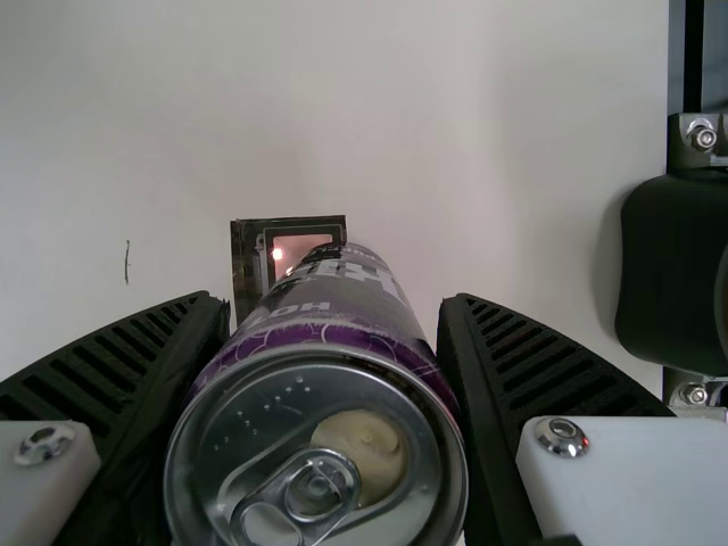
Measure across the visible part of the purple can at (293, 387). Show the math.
Actual span ≈ 5.0 cm
Opposite edges: (191, 387), (448, 387)
Apparent span = 448 − 191 = 257 px
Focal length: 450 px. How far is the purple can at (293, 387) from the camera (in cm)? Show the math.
Depth = focal length × actual span ÷ apparent span = 450 × 5.0 ÷ 257 = 8.8 cm
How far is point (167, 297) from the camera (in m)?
0.232
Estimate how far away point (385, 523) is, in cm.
8.5
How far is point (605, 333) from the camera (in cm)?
23.2
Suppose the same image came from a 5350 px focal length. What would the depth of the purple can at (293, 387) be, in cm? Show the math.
Depth = focal length × actual span ÷ apparent span = 5350 × 5.0 ÷ 257 = 104.1 cm
